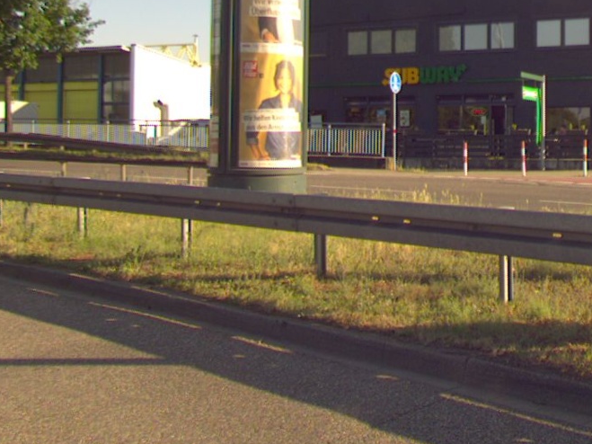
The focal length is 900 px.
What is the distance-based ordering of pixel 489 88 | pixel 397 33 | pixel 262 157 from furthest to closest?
pixel 397 33 → pixel 489 88 → pixel 262 157

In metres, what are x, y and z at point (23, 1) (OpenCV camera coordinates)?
(-9.26, -7.52, 32.84)

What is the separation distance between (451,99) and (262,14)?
23.8 metres

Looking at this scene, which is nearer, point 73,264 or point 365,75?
point 73,264

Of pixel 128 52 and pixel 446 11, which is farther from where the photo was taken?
pixel 128 52

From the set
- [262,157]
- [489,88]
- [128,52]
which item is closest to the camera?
[262,157]

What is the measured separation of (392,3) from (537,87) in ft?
24.8

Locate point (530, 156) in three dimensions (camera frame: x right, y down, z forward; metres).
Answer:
(8.40, -2.20, 31.41)

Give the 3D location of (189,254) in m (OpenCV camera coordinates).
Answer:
(-0.99, 0.28, 9.14)

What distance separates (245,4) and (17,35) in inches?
892

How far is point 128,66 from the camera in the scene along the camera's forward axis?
51980 mm

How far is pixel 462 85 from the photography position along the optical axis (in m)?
35.9

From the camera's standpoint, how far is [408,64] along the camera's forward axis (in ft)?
122

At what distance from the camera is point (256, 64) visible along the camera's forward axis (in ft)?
44.9

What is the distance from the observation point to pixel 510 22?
34.4 meters

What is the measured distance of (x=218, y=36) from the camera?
13.8 m

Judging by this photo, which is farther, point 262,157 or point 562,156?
point 562,156

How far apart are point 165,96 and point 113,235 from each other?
4481 centimetres

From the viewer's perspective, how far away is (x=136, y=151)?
30343mm

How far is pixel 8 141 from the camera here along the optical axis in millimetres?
34492

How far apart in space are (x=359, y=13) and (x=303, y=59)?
25.1m

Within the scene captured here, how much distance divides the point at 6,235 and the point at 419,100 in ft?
88.7

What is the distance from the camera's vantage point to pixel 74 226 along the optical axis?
10.7 metres
